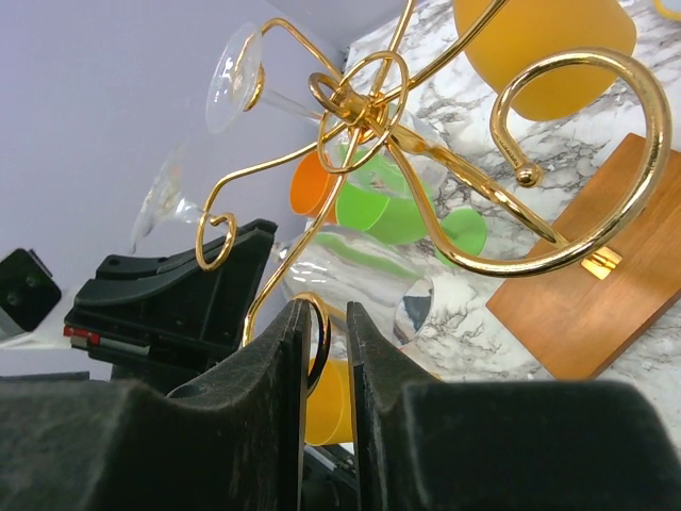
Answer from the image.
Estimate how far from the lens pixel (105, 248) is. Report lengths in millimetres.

Approximately 643 mm.

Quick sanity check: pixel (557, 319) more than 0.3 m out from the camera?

Yes

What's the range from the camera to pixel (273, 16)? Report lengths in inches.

It's 31.2 in away.

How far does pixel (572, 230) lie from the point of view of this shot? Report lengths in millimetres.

Looks like 394 mm.

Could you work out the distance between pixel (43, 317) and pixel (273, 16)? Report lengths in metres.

Looks like 0.742 m.

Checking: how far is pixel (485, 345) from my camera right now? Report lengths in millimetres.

Close to 459 mm.

